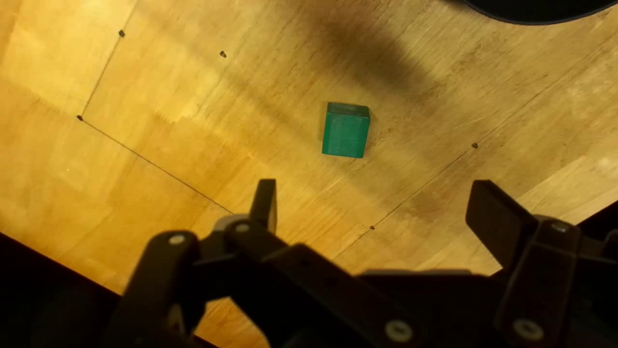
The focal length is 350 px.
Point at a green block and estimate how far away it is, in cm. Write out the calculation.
Pixel: (346, 128)
Edge pixels: (343, 155), (350, 104)
Apparent size = √((350 - 343)² + (155 - 104)²) = 51 px
True size ≈ 4.6 cm
Depth = focal length × true size / apparent size = 350 × 4.6 / 51 = 31.6 cm
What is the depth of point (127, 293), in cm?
8.6
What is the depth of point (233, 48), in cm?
30.4
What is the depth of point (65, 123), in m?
0.352
